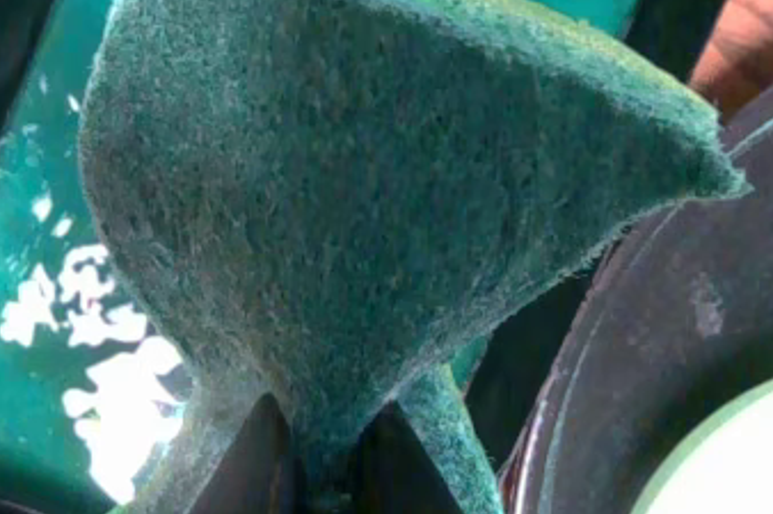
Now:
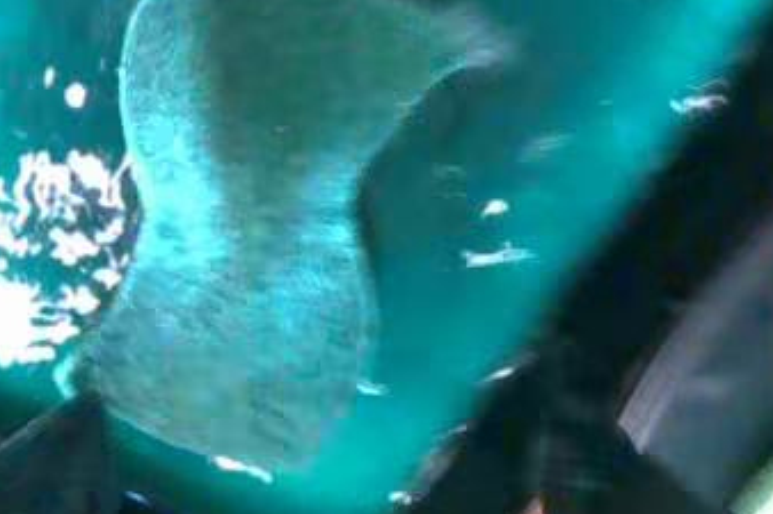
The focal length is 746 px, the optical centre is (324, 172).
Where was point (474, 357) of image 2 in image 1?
hidden
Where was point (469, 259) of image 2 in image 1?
hidden
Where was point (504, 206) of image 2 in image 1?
hidden
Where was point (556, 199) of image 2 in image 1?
hidden
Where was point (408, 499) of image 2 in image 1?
out of view
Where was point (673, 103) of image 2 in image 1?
hidden
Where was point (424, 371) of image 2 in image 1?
hidden
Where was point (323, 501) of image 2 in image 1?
out of view
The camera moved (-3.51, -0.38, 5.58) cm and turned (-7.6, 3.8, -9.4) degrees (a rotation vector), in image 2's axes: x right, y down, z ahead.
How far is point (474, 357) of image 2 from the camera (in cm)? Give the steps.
Same point in image 1: hidden, so can't triangulate
Estimated depth ≈ 20.8 cm
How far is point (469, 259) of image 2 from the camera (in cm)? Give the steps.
Same point in image 1: hidden, so can't triangulate
Estimated depth ≈ 20.1 cm
